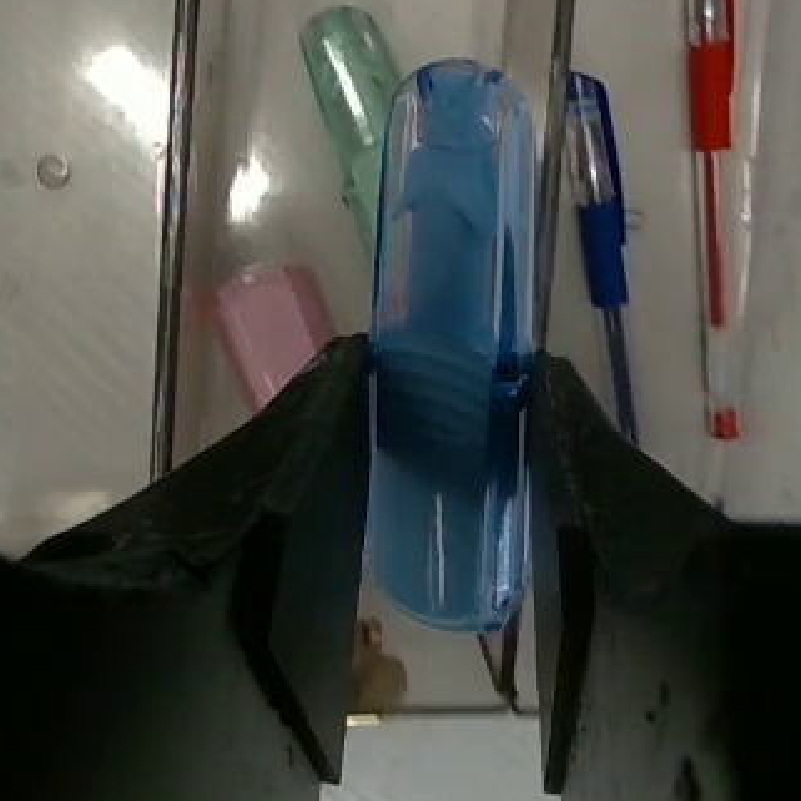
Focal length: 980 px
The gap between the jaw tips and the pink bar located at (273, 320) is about 11.7cm.
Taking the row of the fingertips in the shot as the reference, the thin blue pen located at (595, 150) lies above it.
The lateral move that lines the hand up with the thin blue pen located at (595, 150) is 3.3cm to the right.
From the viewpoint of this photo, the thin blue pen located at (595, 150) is 27.0cm away.
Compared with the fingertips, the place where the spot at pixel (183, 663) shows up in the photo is lower.
